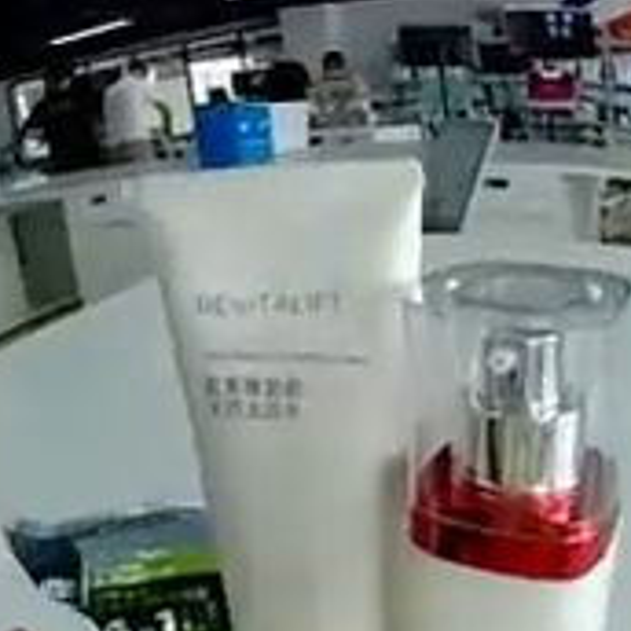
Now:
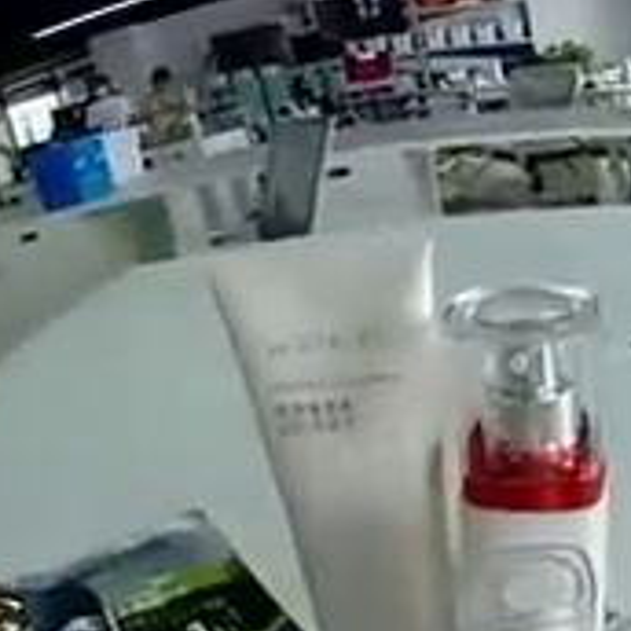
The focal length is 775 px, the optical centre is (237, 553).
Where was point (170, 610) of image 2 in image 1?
[147, 591]
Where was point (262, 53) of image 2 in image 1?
[449, 54]
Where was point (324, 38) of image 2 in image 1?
[512, 51]
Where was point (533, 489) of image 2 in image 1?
[493, 537]
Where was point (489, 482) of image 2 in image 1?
[439, 515]
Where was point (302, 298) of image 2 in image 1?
[249, 245]
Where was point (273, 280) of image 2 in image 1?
[221, 218]
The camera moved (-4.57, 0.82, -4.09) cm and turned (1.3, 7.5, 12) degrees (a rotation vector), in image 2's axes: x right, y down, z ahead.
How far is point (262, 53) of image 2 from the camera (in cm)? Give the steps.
In image 1: (449, 54)
Lens distortion: too large to triangulate
Estimated depth ~ 440.6 cm
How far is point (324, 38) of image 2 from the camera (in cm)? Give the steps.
In image 1: (512, 51)
Lens distortion: too large to triangulate
Estimated depth ~ 418.0 cm
